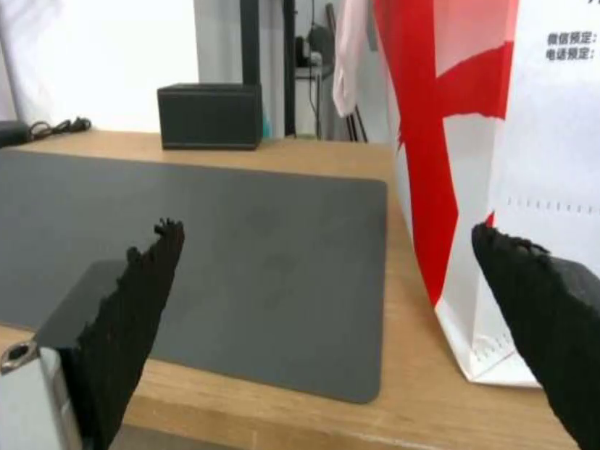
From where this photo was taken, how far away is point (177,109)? About 72 centimetres.
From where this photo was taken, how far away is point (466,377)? About 20 centimetres.
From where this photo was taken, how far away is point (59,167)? About 60 centimetres.
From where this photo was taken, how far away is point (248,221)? About 39 centimetres.
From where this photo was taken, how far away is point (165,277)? About 12 centimetres.
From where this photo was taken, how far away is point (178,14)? About 83 centimetres.
